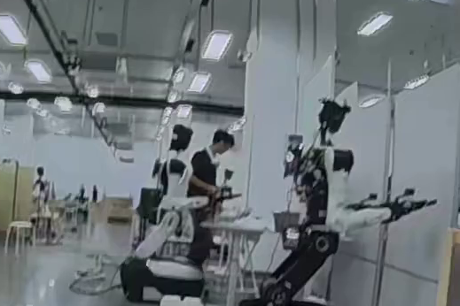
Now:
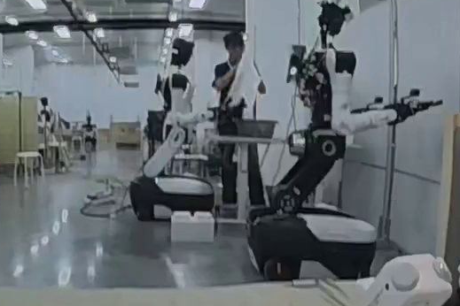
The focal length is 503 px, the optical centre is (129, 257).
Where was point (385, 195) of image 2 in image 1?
[374, 289]
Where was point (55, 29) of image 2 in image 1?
[57, 101]
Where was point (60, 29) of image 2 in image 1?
[62, 101]
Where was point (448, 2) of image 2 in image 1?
[447, 104]
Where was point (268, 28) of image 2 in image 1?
[265, 115]
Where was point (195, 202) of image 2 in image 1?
[185, 287]
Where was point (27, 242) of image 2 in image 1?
out of view
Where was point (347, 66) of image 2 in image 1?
[345, 165]
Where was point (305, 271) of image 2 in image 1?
out of view
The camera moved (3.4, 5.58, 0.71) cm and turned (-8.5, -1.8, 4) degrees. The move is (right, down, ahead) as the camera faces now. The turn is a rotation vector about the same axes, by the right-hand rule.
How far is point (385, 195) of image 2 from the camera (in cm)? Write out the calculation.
Same point in image 1: (374, 289)
Lens distortion: too large to triangulate
Depth ≈ 331.0 cm
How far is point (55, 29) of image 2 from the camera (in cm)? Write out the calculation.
Same point in image 1: (57, 101)
Lens distortion: too large to triangulate
Depth ≈ 687.2 cm
